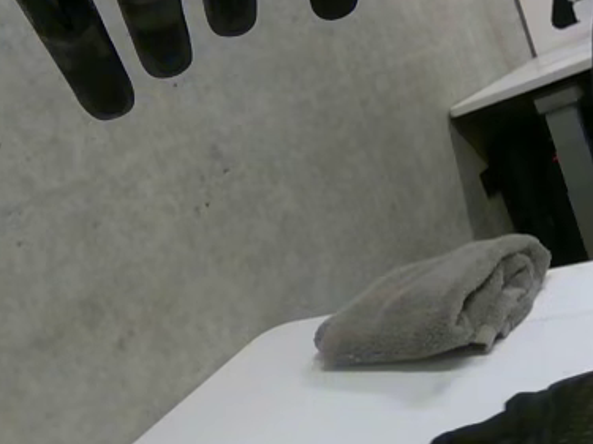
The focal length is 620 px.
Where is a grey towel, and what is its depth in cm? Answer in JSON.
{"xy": [437, 301], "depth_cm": 56.9}
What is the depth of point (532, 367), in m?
0.523
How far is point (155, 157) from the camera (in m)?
0.846
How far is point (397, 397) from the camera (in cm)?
56.4
